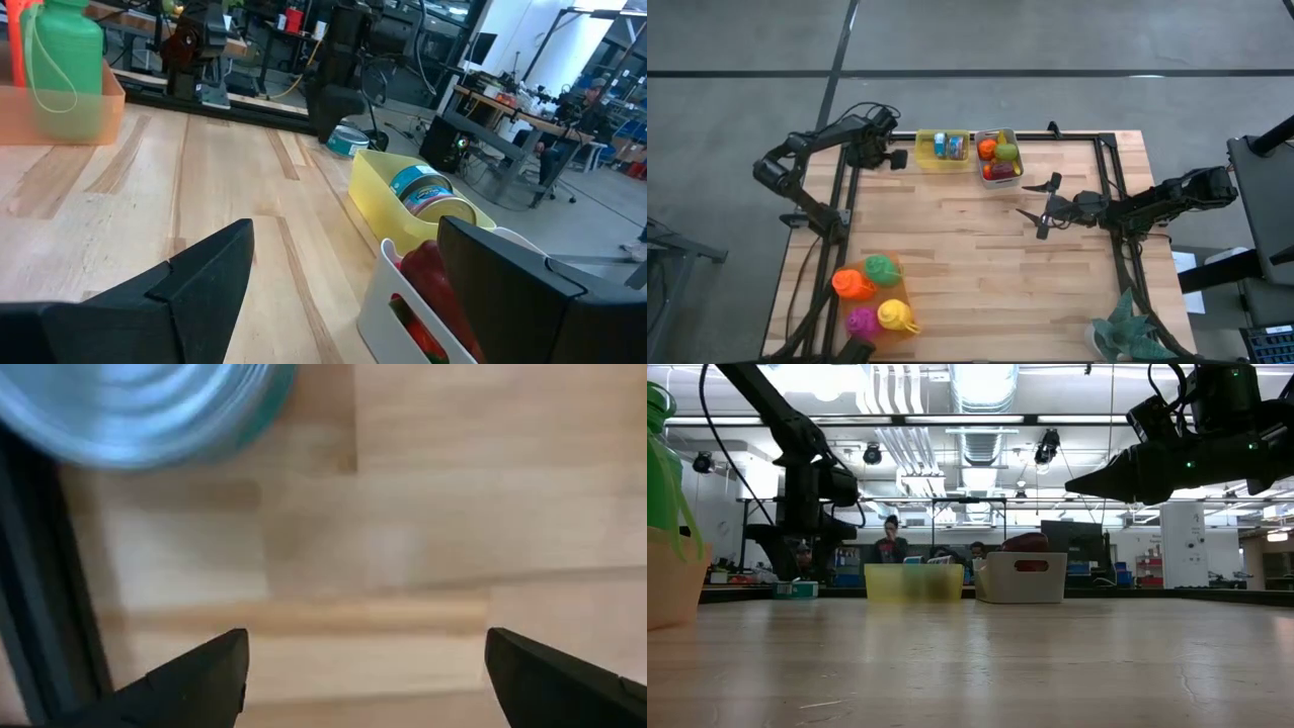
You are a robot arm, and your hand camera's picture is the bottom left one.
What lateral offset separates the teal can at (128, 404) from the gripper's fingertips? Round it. 6 cm to the left
